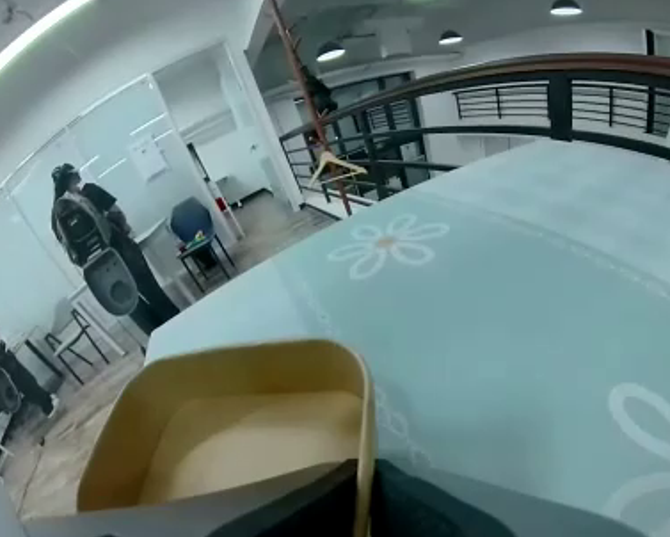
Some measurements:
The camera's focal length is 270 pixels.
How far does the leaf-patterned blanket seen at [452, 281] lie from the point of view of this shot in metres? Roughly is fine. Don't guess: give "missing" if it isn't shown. missing
Let me know the depth of pixel [587, 244]. Use metres. Roughly is fine. 0.22 metres
Along the optical axis, what's the offset from pixel [436, 456] to pixel [146, 160] in metres? Roughly is fine. 2.82 metres
Is the container seen at [210, 456] at less than 0.07 metres from the camera? Don't guess: give "missing" if it isn't shown. No
